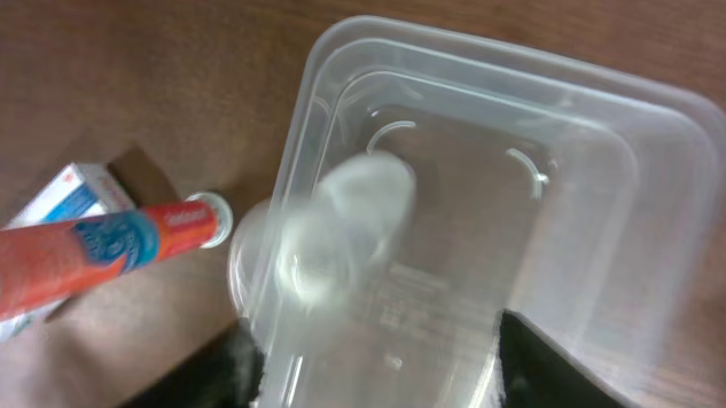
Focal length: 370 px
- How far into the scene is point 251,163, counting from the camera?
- 0.230 m
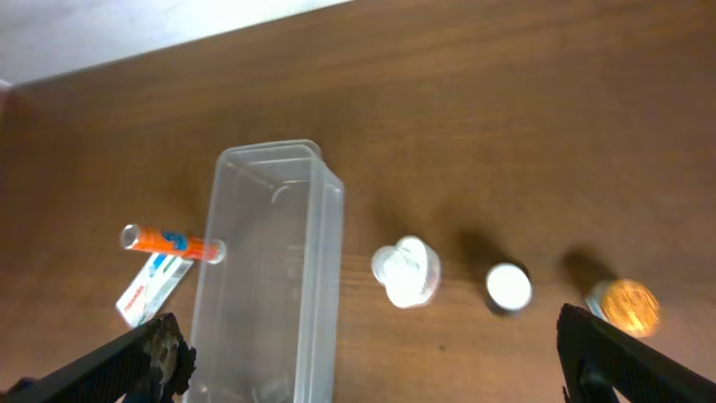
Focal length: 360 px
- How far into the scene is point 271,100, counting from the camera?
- 0.552 m
